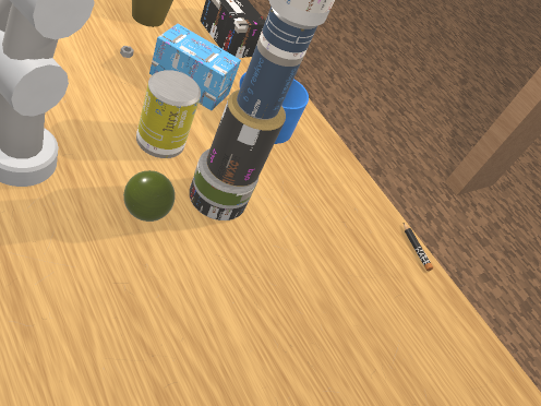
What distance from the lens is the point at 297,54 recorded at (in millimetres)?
617

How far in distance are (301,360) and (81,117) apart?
0.471 metres

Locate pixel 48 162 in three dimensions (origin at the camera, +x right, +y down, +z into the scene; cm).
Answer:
(-28.5, -5.3, 72.4)

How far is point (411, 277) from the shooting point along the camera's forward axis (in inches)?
33.72

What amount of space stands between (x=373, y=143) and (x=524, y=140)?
613mm

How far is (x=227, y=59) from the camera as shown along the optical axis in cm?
92.9

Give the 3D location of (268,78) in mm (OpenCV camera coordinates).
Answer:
(-2, -137, 636)

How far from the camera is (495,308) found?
2.254 m

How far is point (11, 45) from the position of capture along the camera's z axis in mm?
599

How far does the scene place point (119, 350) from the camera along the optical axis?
63.1 centimetres

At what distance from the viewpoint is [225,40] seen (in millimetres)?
1056

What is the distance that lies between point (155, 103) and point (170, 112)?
24 millimetres

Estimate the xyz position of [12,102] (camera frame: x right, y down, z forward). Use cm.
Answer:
(-28.2, -11.0, 61.2)

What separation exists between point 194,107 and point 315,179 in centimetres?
24.1

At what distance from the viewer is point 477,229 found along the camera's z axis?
99.32 inches

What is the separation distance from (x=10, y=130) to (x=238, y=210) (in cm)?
31.0

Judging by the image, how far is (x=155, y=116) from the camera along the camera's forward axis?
783 millimetres
